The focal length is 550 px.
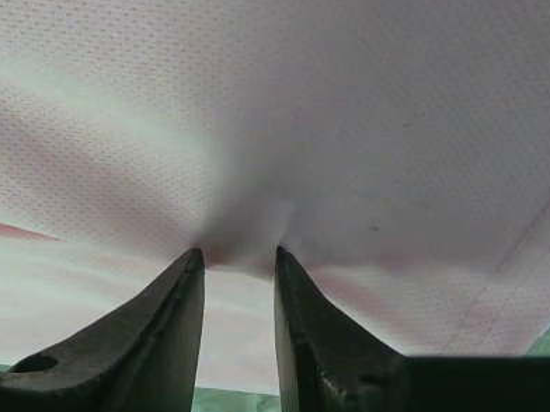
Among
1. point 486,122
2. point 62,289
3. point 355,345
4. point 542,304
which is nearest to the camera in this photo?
point 355,345

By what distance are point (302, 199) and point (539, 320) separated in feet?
0.28

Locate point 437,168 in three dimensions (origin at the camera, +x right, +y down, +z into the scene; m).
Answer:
(0.035, -0.008, 0.119)

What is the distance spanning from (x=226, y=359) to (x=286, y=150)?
11.6 centimetres

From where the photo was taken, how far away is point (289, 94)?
0.11 m

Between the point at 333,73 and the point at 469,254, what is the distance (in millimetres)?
68

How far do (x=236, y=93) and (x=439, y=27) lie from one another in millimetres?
39

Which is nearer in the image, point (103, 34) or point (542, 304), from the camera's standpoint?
point (103, 34)

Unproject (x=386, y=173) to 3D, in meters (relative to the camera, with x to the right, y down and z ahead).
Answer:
(0.024, -0.007, 0.122)

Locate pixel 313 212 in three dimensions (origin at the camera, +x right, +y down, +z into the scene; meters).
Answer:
(0.009, 0.001, 0.136)

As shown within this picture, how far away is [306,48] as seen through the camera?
0.322 feet

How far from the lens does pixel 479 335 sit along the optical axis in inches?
6.96

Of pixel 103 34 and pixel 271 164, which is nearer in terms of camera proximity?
pixel 103 34

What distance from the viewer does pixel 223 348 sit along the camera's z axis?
0.20m

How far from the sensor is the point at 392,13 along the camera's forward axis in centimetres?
9.2

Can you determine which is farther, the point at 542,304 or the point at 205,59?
the point at 542,304

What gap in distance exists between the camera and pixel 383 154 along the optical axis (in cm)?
11.7

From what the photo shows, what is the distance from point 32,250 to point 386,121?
0.366 feet

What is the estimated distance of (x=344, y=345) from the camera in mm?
84

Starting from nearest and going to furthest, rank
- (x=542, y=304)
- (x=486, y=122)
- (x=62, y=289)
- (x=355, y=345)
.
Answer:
(x=355, y=345) < (x=486, y=122) < (x=542, y=304) < (x=62, y=289)

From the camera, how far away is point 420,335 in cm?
18.4

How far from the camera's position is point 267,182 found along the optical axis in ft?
0.42

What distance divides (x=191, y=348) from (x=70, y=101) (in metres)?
0.06
